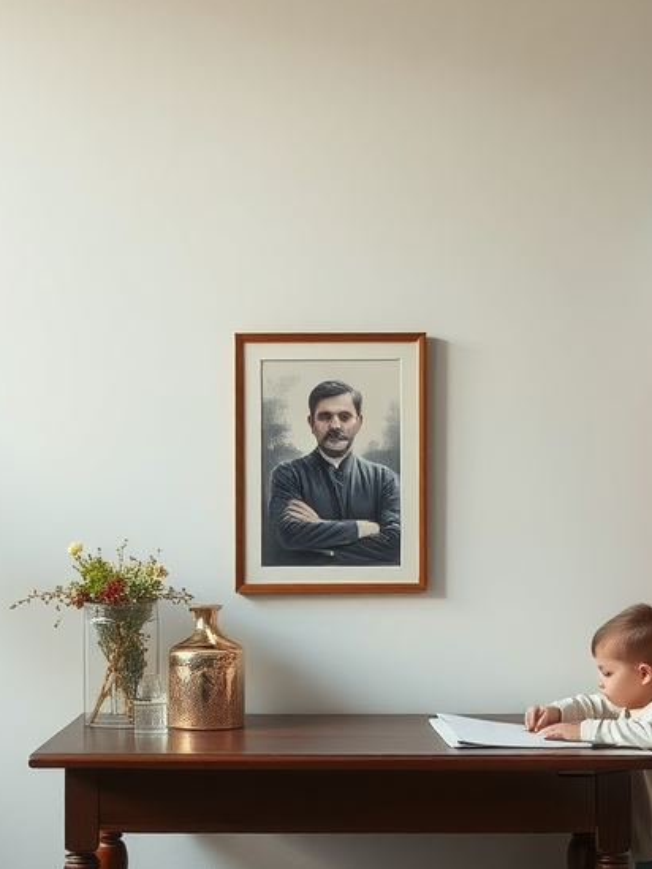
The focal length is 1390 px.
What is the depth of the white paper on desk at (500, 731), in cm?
267.4
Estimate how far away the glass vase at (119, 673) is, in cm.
285.9
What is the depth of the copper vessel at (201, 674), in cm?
278.7
